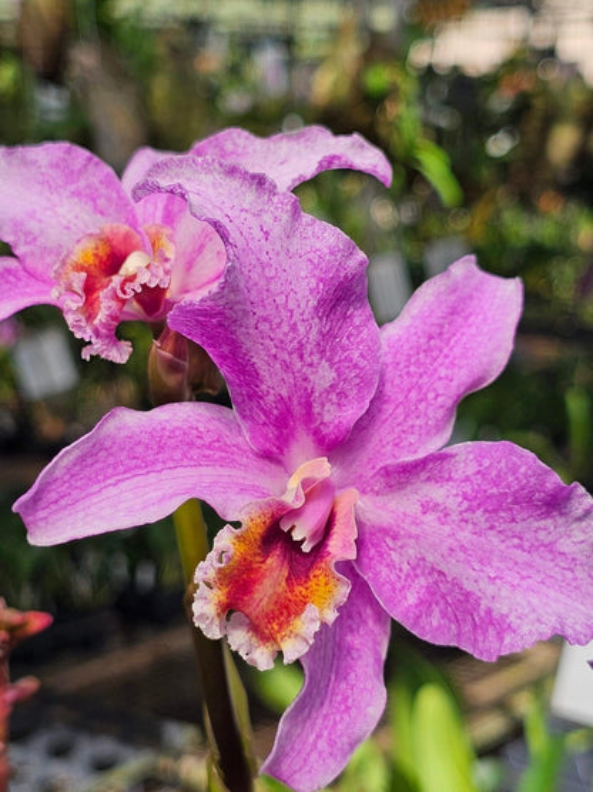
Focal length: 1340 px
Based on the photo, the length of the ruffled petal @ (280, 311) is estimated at 6.8 cm.
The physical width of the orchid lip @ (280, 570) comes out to 3.1 cm.
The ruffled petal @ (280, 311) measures 3.9 cm across.
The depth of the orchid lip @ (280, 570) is 30.2 cm.
